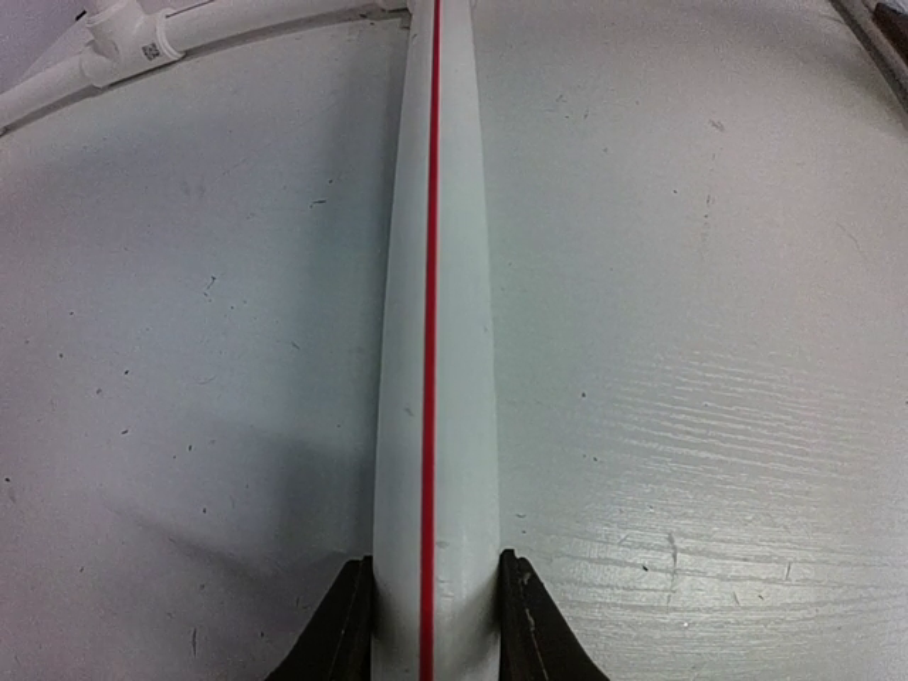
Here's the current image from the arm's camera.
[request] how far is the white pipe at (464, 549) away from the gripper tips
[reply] roughly 1.0 cm
